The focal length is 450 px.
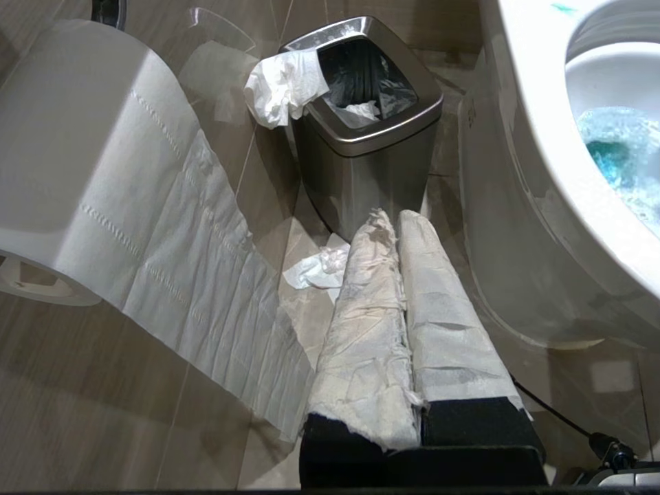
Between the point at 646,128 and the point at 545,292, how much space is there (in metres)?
0.27

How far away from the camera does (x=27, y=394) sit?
265 millimetres

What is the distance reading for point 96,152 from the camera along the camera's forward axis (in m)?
0.17

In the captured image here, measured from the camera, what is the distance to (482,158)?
748 millimetres

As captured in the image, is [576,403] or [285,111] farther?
[576,403]

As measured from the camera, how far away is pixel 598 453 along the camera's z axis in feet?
1.77

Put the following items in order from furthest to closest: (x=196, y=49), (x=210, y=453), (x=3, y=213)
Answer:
1. (x=210, y=453)
2. (x=196, y=49)
3. (x=3, y=213)

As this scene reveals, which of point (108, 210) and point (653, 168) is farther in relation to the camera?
point (653, 168)

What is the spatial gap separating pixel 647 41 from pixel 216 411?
2.323ft

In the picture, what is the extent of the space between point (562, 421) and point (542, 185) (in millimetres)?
474

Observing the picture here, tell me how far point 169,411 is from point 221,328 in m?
0.18

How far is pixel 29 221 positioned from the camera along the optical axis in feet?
0.50

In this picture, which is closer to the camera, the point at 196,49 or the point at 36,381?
the point at 36,381

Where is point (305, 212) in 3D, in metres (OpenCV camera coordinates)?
(-0.048, -0.072, 0.914)

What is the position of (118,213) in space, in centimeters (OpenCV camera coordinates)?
(-8.4, -1.4, 18.1)

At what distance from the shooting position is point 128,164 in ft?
0.60

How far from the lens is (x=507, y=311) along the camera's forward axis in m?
0.76

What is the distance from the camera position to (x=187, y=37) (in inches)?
17.12

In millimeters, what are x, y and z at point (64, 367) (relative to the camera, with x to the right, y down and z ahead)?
(-171, 78, 293)

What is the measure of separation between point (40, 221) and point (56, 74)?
0.210ft

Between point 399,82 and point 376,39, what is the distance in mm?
79

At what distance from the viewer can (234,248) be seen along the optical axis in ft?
1.01

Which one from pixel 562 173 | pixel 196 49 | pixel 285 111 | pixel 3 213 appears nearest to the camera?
pixel 3 213
